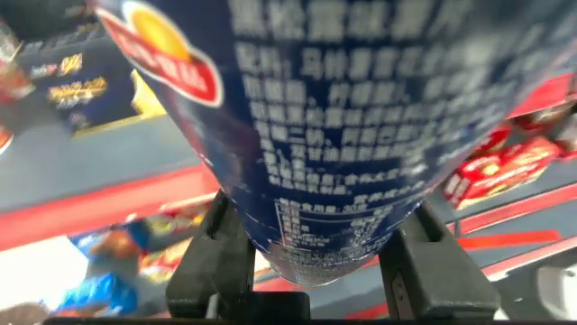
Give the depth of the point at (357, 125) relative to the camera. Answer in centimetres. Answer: Maybe 3.6 cm.
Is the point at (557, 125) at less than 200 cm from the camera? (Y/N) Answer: Y
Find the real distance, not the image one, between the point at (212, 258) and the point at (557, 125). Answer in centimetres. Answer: Around 99.4 cm.
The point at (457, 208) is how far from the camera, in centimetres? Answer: The point at (457, 208) sits about 69.6 cm away.
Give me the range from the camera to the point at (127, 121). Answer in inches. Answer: I'd estimate 14.3 in.
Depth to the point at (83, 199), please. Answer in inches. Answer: Depth: 12.0 in.
